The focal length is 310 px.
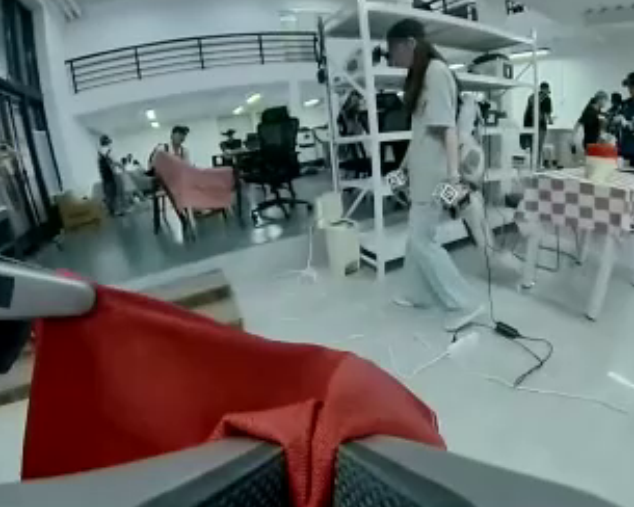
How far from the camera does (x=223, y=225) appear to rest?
3081 mm

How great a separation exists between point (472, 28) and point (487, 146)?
1.45 metres

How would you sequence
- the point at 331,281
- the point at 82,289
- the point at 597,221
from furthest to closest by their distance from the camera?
the point at 331,281 > the point at 597,221 > the point at 82,289

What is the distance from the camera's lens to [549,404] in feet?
3.24

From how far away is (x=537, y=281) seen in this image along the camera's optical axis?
1882 millimetres

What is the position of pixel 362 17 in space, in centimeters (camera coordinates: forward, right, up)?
(163.4, 26.8, 140.5)

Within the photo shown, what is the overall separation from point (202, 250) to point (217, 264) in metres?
0.28

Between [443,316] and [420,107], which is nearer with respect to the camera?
[420,107]

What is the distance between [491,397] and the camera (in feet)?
3.58

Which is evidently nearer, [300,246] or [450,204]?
[450,204]

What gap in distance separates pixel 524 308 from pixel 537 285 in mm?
340

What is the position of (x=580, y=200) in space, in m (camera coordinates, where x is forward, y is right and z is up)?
(1.351, 1.372, 0.300)

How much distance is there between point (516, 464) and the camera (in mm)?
799

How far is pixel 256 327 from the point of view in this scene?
181.3 centimetres

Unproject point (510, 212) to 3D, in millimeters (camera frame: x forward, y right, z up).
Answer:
(2835, 1918, 428)

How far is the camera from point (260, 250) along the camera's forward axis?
2.35m

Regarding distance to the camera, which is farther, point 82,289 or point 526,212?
point 526,212

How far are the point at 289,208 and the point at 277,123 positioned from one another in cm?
91.4

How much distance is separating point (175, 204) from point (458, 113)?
8.045ft

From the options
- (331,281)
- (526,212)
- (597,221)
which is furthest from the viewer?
(331,281)

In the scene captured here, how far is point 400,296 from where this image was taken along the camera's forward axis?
195.4cm

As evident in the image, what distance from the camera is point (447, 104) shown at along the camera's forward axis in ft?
4.02

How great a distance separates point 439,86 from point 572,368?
54.38 inches
